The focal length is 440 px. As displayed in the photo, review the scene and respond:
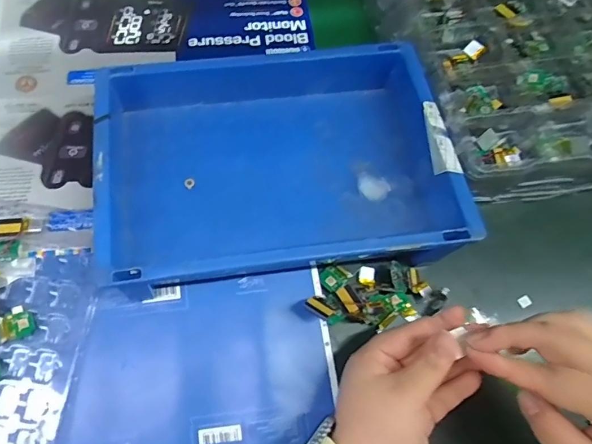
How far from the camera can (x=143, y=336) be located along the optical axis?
1.199 ft

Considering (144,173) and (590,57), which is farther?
(590,57)

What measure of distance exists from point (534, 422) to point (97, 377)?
0.315 metres

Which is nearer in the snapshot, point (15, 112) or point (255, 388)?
point (255, 388)

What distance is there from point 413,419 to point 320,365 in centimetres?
9.2

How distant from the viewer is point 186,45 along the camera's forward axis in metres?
0.497

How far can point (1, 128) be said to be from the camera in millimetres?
417

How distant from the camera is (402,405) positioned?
314 millimetres

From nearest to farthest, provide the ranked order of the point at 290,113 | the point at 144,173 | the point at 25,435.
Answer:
the point at 25,435
the point at 144,173
the point at 290,113

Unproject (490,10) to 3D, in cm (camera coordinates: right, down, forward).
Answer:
(20.6, -22.9, 49.6)

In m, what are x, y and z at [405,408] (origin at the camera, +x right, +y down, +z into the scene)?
(0.070, 0.123, 0.314)

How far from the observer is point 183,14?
504mm

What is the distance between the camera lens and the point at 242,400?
0.368m

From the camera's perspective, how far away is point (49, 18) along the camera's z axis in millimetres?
480

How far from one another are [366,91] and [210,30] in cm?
19.9

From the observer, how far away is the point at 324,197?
0.442 metres

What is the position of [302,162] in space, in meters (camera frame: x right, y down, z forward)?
(0.005, -0.061, 0.453)

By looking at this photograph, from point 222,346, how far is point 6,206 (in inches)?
9.36

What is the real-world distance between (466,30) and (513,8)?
0.068 m

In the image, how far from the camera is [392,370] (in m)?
0.342

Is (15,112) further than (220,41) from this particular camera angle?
No

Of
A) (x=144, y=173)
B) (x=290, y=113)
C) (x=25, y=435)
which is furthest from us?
(x=290, y=113)

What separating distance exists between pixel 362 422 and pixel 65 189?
32.1cm
